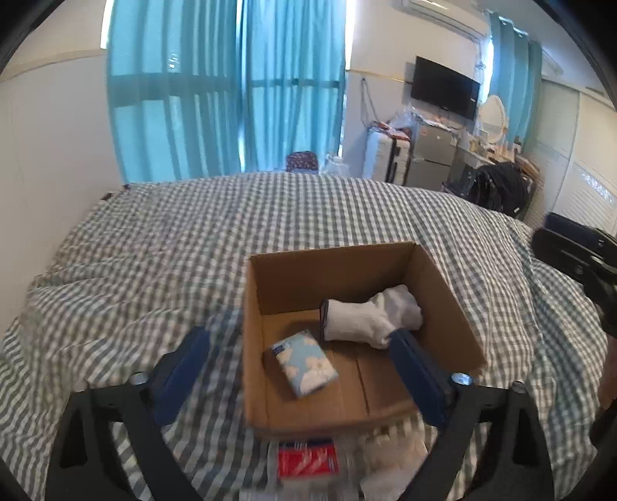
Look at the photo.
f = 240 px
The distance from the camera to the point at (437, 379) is 70 mm.
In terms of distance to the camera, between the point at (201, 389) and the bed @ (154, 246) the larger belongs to the bed @ (154, 246).
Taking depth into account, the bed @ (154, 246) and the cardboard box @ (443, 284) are 468 mm apart.
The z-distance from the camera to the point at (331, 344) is 280 mm.
